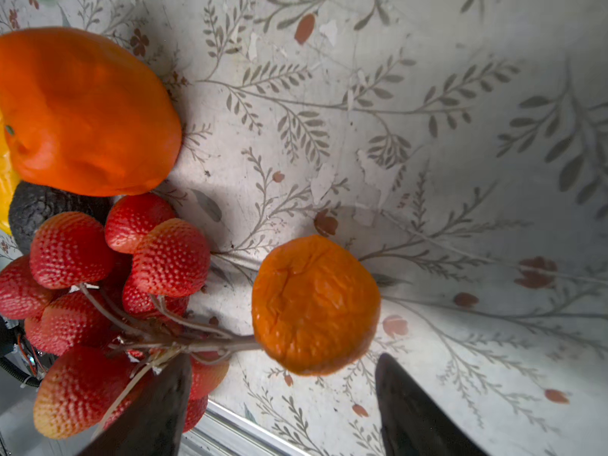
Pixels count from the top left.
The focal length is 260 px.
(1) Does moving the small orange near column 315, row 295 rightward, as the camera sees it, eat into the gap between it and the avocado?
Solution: no
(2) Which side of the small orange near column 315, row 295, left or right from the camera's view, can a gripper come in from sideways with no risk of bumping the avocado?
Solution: right
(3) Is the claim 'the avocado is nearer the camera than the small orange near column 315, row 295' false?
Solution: yes
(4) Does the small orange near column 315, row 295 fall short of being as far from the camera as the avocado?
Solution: yes
